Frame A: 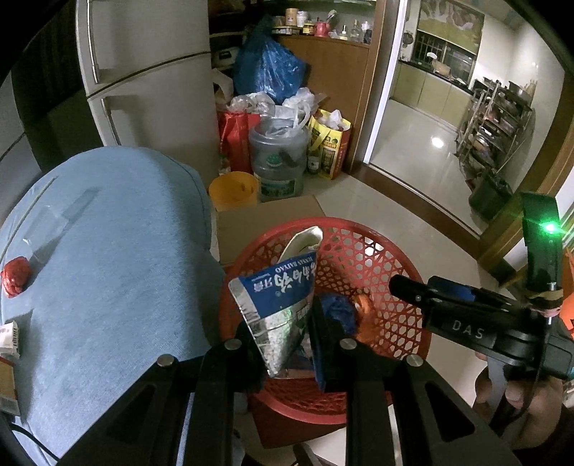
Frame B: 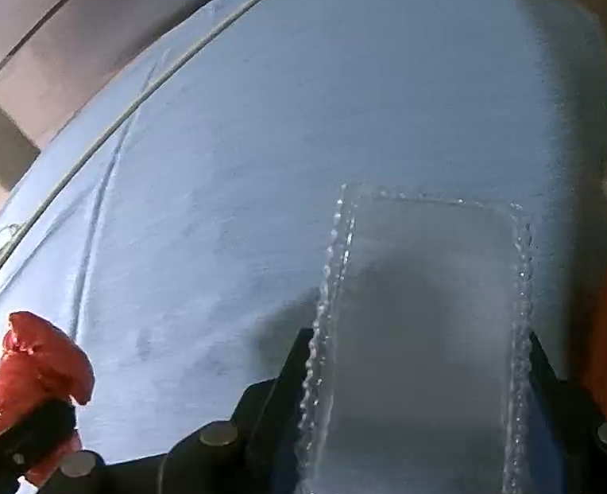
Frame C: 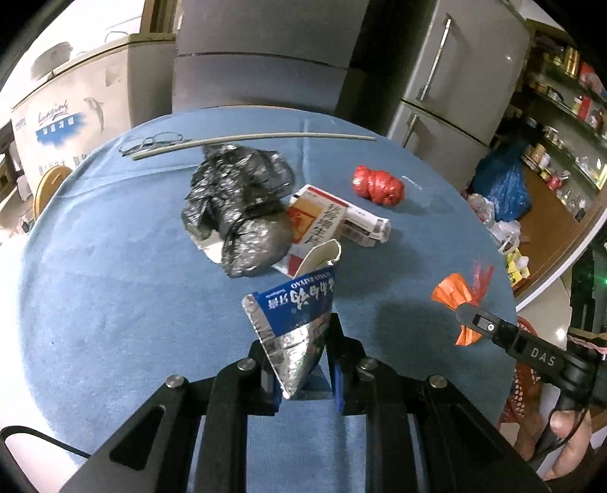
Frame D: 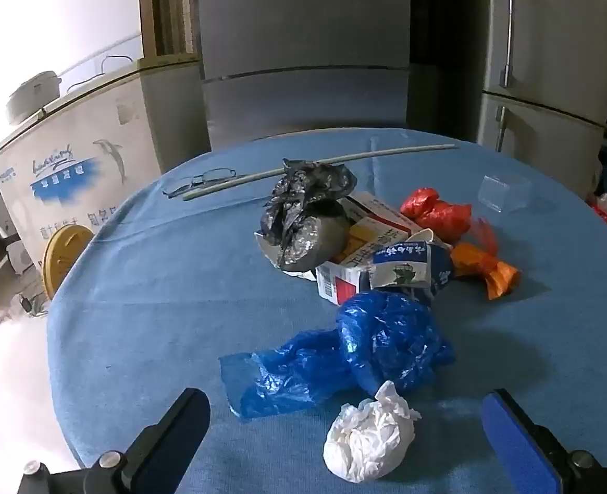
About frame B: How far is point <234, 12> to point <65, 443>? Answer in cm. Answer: That's roughly 55.1 cm.
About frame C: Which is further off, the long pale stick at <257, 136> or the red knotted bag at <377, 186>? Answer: The long pale stick is the more distant one.
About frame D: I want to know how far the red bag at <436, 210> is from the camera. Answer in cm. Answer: The depth is 31.6 cm.
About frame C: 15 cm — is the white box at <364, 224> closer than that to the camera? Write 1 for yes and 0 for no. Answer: 0
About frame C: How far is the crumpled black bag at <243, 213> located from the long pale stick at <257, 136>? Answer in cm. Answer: My estimate is 33.7 cm.
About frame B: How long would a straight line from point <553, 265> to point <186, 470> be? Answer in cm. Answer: ~16.0 cm
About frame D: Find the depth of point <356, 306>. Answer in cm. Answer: It's 19.0 cm away.
